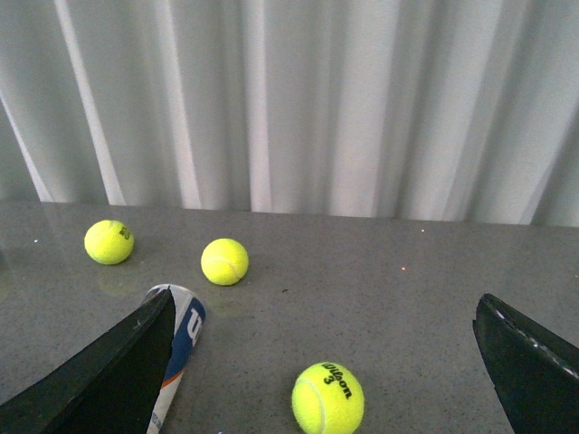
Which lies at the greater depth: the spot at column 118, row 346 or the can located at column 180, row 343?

That's the can located at column 180, row 343.

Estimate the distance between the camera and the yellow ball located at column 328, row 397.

31.9 centimeters or so.

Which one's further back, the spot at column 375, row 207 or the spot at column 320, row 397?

The spot at column 375, row 207, it's more distant.

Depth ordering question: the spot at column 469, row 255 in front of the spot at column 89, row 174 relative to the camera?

Yes.

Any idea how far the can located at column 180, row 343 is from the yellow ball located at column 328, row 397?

Roughly 16.7 centimeters in a straight line.

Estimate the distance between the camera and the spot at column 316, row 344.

I'd say 44.1 centimeters.

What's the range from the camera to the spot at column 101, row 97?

Somewhere near 62.0 centimeters.

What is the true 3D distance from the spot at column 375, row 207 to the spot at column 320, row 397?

Close to 46.0 centimeters.

